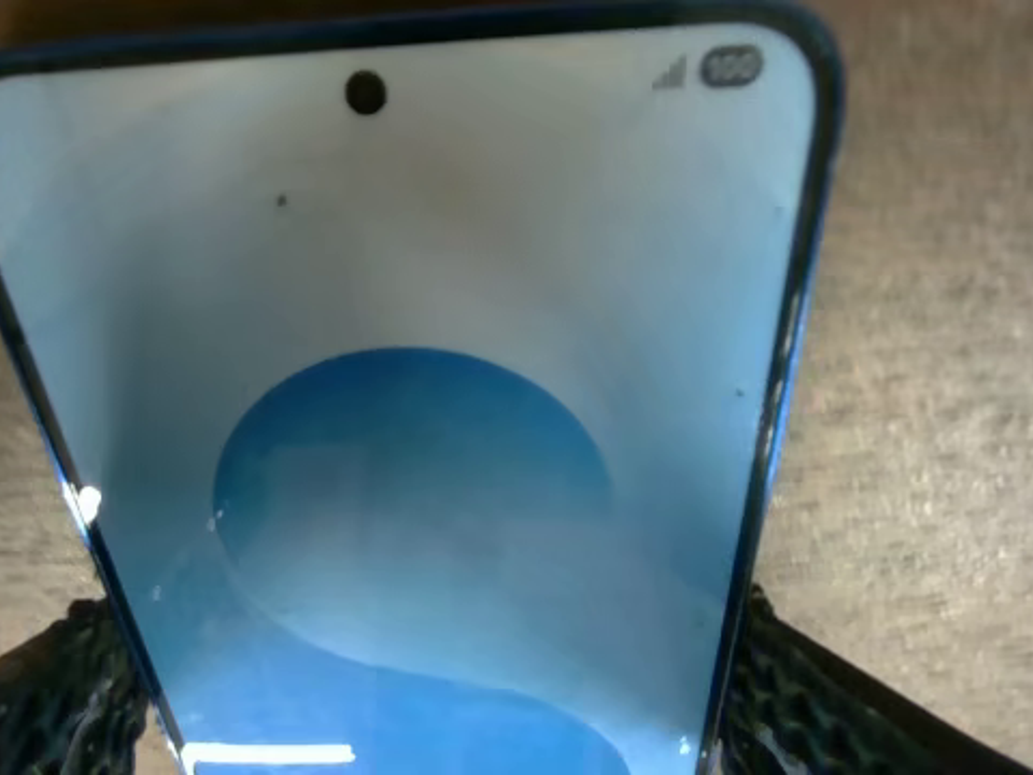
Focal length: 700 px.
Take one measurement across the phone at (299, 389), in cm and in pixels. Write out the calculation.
Physical size ≈ 7.3 cm
Endpoints: (26, 389), (788, 389)
Size in pixels = 788 - 26 = 762 px
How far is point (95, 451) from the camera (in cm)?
7.0
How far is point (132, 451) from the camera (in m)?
0.070
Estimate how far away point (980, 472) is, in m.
0.084
